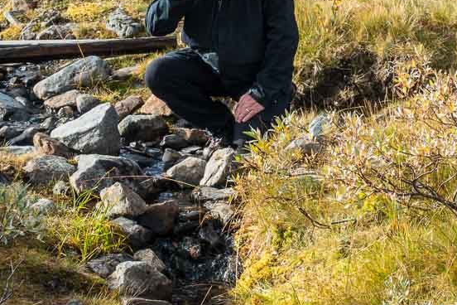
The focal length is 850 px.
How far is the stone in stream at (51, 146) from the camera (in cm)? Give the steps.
Edges: (33, 145), (73, 152)
Actual size ≈ 34.1 cm
Apparent size = √((73 − 33)² + (152 − 145)²) = 41 px
Depth = focal length × actual size / apparent size = 850 × 34.1 / 41 = 707.0 cm
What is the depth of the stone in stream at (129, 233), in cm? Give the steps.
Edges: (119, 217), (146, 246)
Actual size ≈ 27.7 cm
Apparent size = √((146 − 119)² + (246 − 217)²) = 40 px
Depth = focal length × actual size / apparent size = 850 × 27.7 / 40 = 588.6 cm
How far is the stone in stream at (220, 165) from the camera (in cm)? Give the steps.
Edges: (225, 147), (212, 187)
Actual size ≈ 32.5 cm
Apparent size = √((225 − 212)² + (187 − 147)²) = 42 px
Depth = focal length × actual size / apparent size = 850 × 32.5 / 42 = 657.7 cm
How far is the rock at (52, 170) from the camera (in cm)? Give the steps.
Edges: (26, 180), (72, 164)
Actual size ≈ 37.3 cm
Apparent size = √((72 − 26)² + (180 − 164)²) = 49 px
Depth = focal length × actual size / apparent size = 850 × 37.3 / 49 = 647.0 cm
